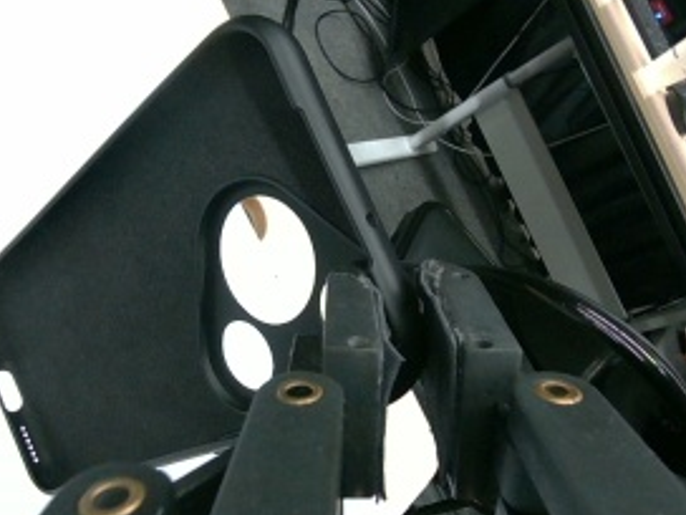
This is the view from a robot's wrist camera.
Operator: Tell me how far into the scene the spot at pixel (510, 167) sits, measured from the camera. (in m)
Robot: Depth: 1.59 meters.
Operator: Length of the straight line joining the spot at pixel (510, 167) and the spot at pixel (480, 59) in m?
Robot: Best guess: 0.39 meters.
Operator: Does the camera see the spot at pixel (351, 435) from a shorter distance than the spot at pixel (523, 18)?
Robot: Yes
